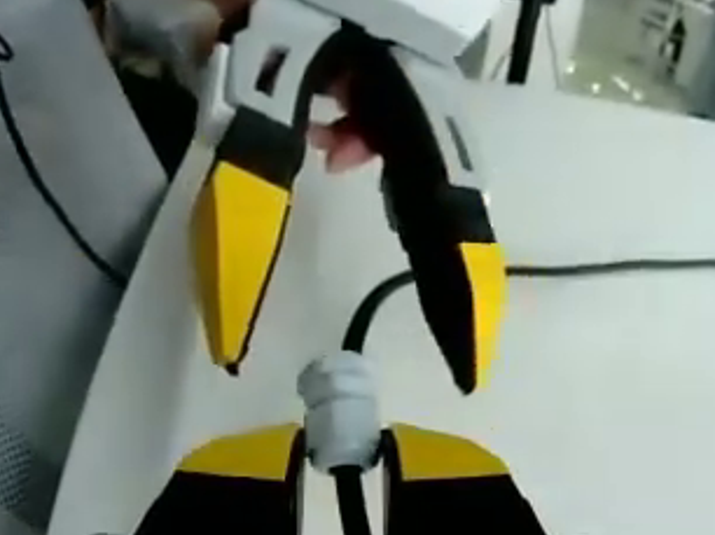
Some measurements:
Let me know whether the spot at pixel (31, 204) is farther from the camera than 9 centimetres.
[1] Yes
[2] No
1
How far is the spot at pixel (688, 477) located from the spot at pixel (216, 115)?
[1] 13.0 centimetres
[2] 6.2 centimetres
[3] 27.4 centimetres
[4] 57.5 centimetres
3
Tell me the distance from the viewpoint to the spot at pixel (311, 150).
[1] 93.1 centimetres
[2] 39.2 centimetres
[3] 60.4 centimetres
2
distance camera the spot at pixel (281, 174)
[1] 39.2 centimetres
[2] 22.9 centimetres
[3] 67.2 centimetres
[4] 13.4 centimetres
4
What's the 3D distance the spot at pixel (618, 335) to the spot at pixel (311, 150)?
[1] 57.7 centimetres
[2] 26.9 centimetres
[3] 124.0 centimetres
2
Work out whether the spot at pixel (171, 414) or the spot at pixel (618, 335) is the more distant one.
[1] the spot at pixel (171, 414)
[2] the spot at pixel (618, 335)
2
